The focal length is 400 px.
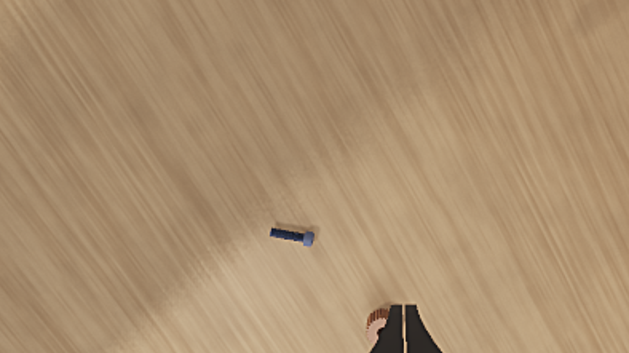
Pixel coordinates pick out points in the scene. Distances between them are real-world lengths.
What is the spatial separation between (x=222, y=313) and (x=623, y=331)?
35.4cm

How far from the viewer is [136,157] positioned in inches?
13.80

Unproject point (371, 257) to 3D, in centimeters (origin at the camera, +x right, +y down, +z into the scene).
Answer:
(5.0, 6.9, 33.1)

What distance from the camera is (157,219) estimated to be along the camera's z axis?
0.355 meters

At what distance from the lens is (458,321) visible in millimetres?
326

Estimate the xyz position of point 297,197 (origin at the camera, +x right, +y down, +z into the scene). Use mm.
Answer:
(-11, 18, 334)

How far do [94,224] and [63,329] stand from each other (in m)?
0.099

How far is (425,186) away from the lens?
31.6 cm

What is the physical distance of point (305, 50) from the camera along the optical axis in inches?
12.53

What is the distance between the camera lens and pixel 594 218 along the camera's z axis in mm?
296

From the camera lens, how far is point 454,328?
32.8 cm

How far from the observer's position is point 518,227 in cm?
30.8

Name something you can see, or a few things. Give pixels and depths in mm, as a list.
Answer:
- bolt [292,235]: 329 mm
- gear [374,325]: 320 mm
